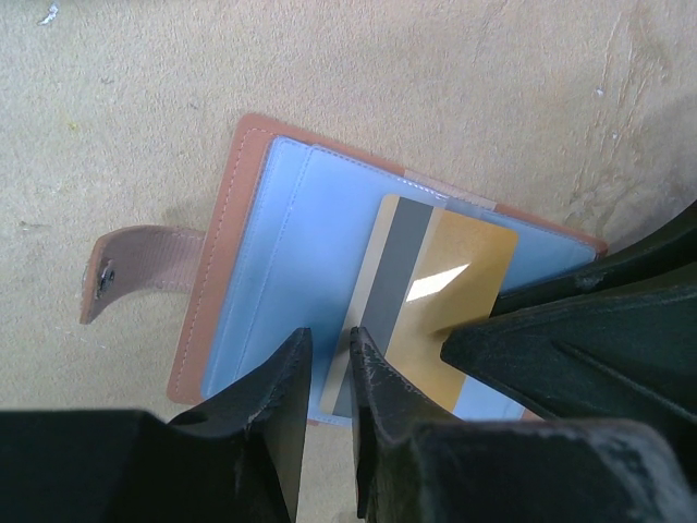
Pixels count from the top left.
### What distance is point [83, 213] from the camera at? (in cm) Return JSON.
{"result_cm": 13.1}

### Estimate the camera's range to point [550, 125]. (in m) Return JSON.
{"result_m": 0.166}

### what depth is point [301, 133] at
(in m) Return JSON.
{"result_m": 0.142}

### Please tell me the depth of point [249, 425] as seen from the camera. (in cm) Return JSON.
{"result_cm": 6.6}

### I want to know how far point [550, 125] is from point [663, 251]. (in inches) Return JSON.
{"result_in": 2.4}

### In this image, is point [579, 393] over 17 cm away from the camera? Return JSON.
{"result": false}

